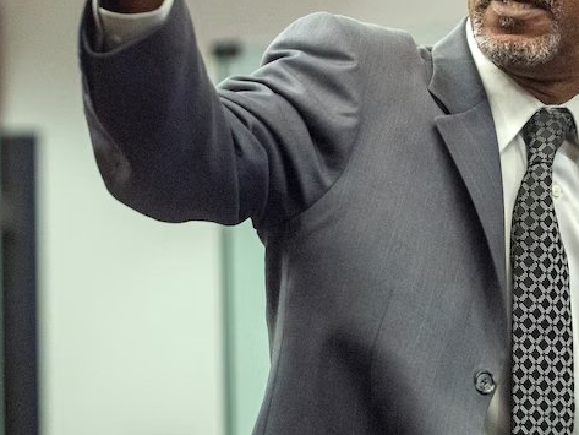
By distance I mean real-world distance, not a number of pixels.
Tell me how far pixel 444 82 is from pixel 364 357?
353 millimetres

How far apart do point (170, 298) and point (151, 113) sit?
792cm

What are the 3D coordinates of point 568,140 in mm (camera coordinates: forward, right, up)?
(3397, 249, 69)

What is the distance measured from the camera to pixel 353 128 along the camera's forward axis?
3.10 metres

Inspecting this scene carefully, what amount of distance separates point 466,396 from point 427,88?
0.35 meters

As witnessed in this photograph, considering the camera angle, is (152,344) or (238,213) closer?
(238,213)

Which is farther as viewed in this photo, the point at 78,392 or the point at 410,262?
the point at 78,392

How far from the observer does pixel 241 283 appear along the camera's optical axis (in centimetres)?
712

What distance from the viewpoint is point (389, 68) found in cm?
323

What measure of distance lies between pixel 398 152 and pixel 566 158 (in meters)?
0.31

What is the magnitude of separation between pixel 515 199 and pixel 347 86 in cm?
22

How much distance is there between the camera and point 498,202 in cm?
317

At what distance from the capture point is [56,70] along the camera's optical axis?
10855mm

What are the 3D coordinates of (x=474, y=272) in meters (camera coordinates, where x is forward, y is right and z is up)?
(3.12, 0.15, -0.05)

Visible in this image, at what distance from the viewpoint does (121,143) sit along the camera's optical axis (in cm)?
262

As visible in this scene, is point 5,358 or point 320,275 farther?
point 5,358

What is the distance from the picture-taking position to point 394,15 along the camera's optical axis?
1007 cm

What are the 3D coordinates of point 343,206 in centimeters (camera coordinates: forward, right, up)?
(306, 4, 1)

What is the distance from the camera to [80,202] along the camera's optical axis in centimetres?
1073

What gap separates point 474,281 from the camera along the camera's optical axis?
3.12 meters

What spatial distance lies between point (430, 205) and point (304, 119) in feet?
0.51
